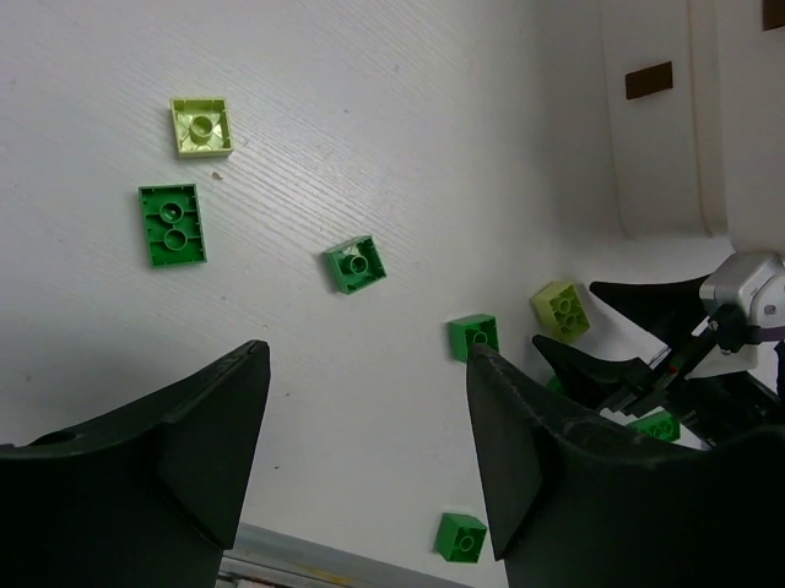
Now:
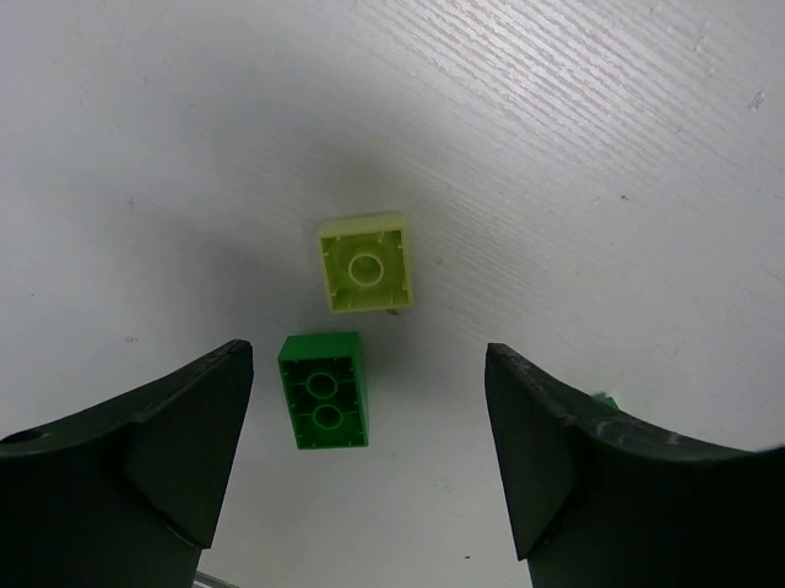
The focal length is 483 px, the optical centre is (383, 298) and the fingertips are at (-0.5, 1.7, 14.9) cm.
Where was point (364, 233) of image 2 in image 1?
[201, 100]
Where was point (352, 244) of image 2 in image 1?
[193, 107]
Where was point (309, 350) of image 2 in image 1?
[162, 184]
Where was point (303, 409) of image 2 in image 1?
[157, 232]
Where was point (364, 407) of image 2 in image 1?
[203, 233]
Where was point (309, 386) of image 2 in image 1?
[162, 212]
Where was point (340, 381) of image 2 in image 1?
[185, 210]
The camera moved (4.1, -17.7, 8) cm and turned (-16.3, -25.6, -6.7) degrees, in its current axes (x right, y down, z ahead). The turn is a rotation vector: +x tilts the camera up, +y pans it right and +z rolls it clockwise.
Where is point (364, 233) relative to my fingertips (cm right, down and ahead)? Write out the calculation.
In image 1: (201, 100)
Lens distortion: small
Without the rotation = (201, 100) rotated by (16.3, 25.6, 6.7) degrees = (450, -80)
Shift in y = -80 - 233 = -313 px
Pixels from centre = -80 - 298 = -378 px
Depth = (focal length × move down - pixels from centre × move ahead) / shift = (483 × (-17.7) - (-378) × 8) / (-313) = (-8549.1 - (-3024)) / (-313) = -5525.1 / (-313) = 17.7 cm
Right of the camera = (x - centre x) × depth / focal length = (364 - 383) × 17.7 / 483 = -0.7 cm
Down from the camera = (y - centre y) × depth / focal length = (233 - 298) × 17.7 / 483 = -2.4 cm
Offset = (right, down, depth) - fingertips = (-0.7, -2.4, 17.7) - (-0.5, 1.7, 14.9) = (-0.2, -4.1, 2.8) cm
Would closing now pinch that exact spot? no
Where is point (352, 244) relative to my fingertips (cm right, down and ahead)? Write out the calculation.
In image 1: (193, 107)
Lens distortion: small
Without the rotation = (193, 107) rotated by (16.3, 25.6, 6.7) degrees = (441, -70)
Shift in y = -70 - 244 = -314 px
Pixels from centre = -70 - 298 = -368 px
Depth = (focal length × move down - pixels from centre × move ahead) / shift = (483 × (-17.7) - (-368) × 8) / (-314) = (-8549.1 - (-2944)) / (-314) = -5605.1 / (-314) = 17.9 cm
Right of the camera = (x - centre x) × depth / focal length = (352 - 383) × 17.9 / 483 = -1.1 cm
Down from the camera = (y - centre y) × depth / focal length = (244 - 298) × 17.9 / 483 = -2.0 cm
Offset = (right, down, depth) - fingertips = (-1.1, -2.0, 17.9) - (-0.5, 1.7, 14.9) = (-0.6, -3.7, 3.0) cm
Would closing now pinch that exact spot? no
